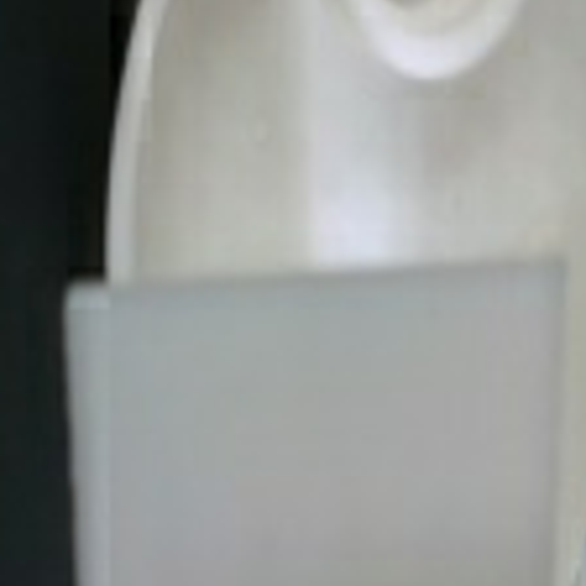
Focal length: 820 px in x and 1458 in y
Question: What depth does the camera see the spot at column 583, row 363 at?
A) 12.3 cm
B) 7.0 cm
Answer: A

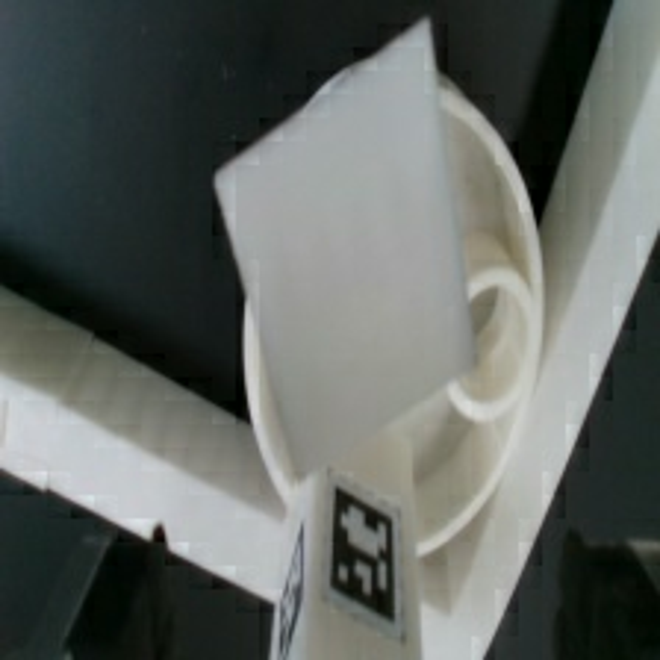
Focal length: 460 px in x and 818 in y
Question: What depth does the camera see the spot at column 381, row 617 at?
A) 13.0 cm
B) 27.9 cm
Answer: A

